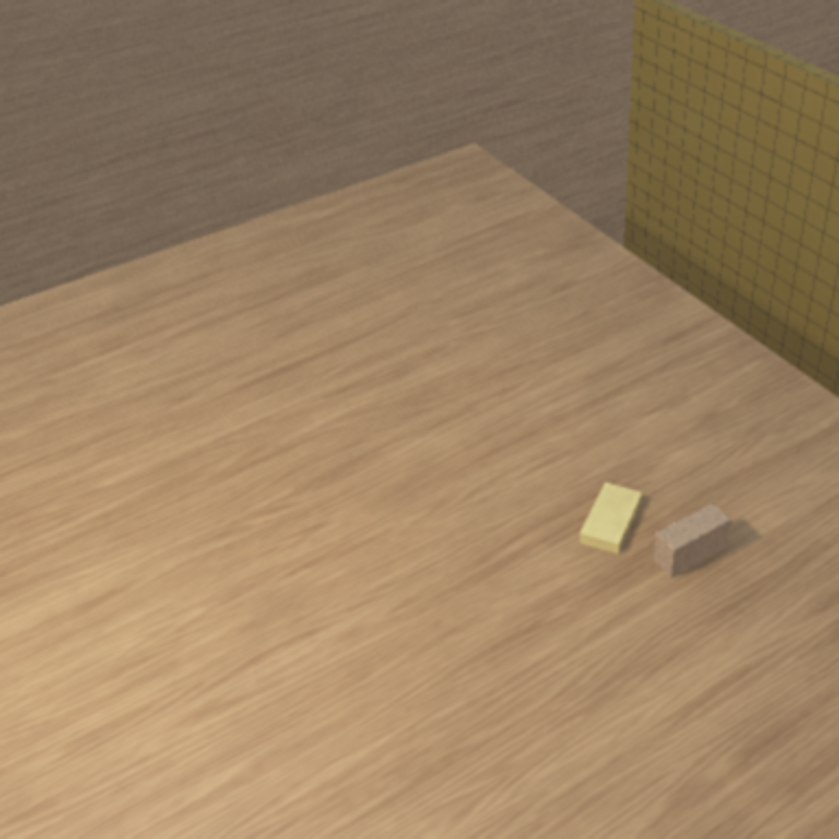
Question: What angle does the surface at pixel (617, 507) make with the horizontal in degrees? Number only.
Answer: 1

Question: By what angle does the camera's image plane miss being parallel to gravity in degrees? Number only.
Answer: 41

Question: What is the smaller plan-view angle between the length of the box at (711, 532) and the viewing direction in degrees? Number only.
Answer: 66

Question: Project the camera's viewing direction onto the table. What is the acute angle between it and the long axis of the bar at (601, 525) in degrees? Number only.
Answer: 31

